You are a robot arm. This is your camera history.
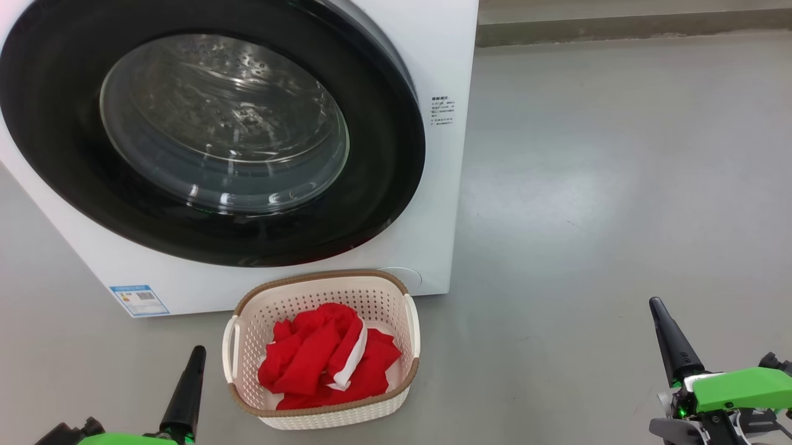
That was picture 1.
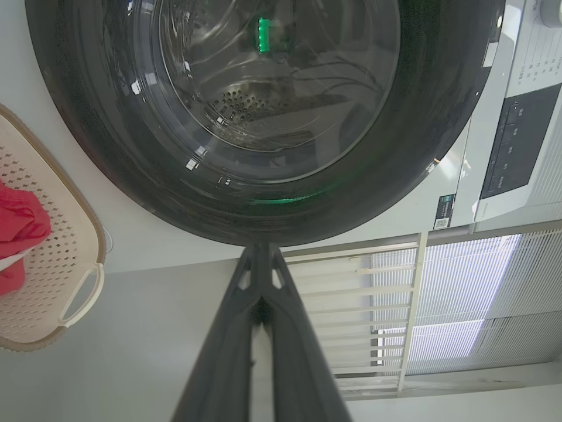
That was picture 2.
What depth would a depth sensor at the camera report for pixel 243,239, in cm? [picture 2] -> It's 42.2 centimeters away.
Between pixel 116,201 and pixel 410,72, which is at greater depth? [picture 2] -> The farther one is pixel 116,201.
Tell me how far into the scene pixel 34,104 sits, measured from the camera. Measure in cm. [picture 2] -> 34.0 centimeters from the camera.
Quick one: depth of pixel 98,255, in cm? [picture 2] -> About 43.6 centimeters.
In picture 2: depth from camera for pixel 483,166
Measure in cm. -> 39.2 centimeters from the camera.
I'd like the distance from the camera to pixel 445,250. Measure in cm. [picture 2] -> 165.1 centimeters, roughly.
